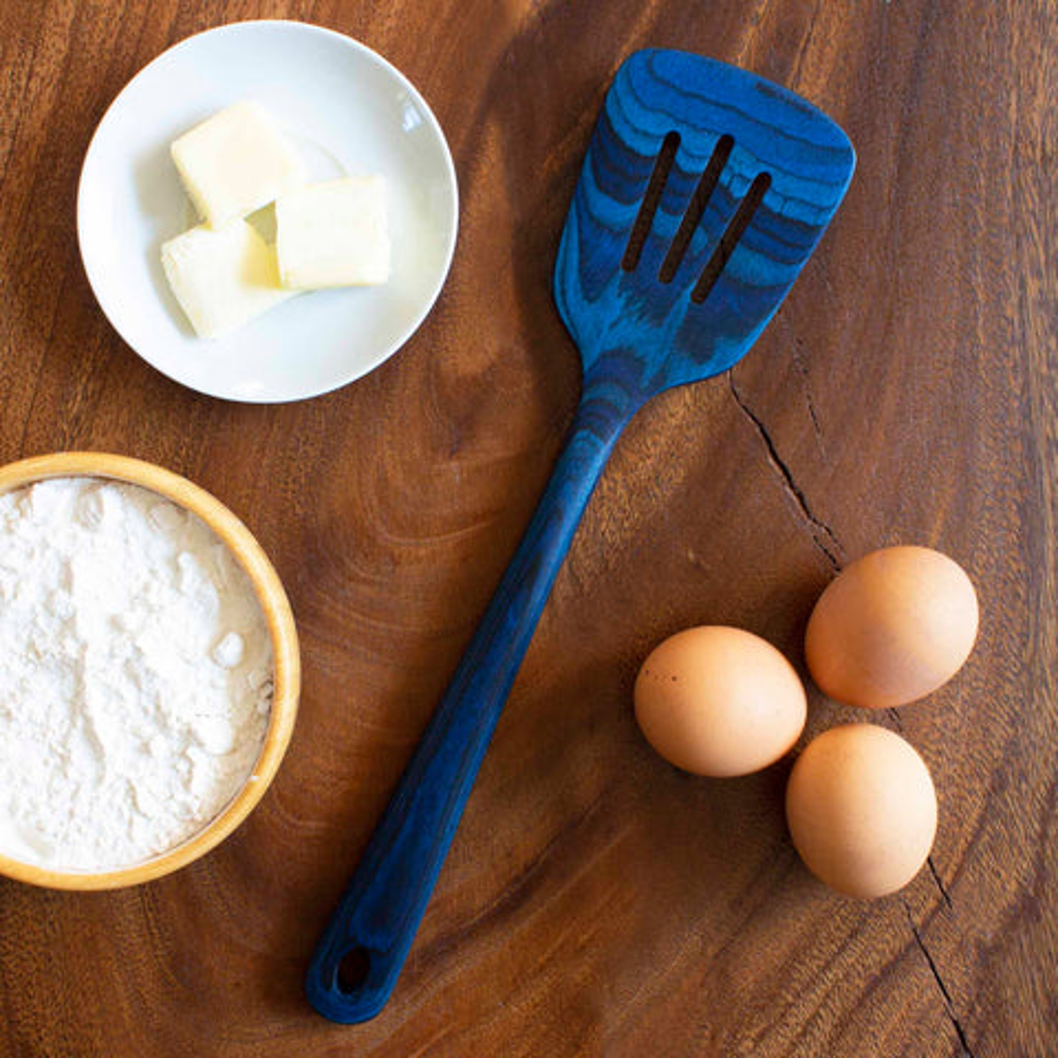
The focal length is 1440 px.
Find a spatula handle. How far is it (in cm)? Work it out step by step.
Location: (457, 743)
Opposite edges: (333, 1017), (616, 391)
Apparent size = sqrt((616 - 333)^2 + (1017 - 391)^2) = 687 px
Real size: about 21.3 cm
Depth = focal length * real size / apparent size = 1440 * 21.3 / 687 = 44.6 cm
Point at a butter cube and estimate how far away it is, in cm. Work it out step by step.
Location: (221, 276)
Opposite edges: (162, 254), (292, 296)
Apparent size = sqrt((292 - 162)^2 + (296 - 254)^2) = 137 px
Real size: about 4.1 cm
Depth = focal length * real size / apparent size = 1440 * 4.1 / 137 = 43.1 cm
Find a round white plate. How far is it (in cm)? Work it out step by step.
Location: (333, 142)
Opposite edges: (148, 362), (378, 58)
Apparent size = sqrt((378 - 148)^2 + (362 - 58)^2) = 381 px
Real size: about 11.8 cm
Depth = focal length * real size / apparent size = 1440 * 11.8 / 381 = 44.6 cm
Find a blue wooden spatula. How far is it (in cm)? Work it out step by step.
Location: (638, 329)
Opposite edges: (327, 1017), (757, 78)
Apparent size = sqrt((757 - 327)^2 + (1017 - 78)^2) = 1033 px
Real size: about 32.3 cm
Depth = focal length * real size / apparent size = 1440 * 32.3 / 1033 = 45.0 cm
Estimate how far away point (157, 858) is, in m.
0.42
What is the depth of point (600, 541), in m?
0.46
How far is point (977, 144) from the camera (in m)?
0.47
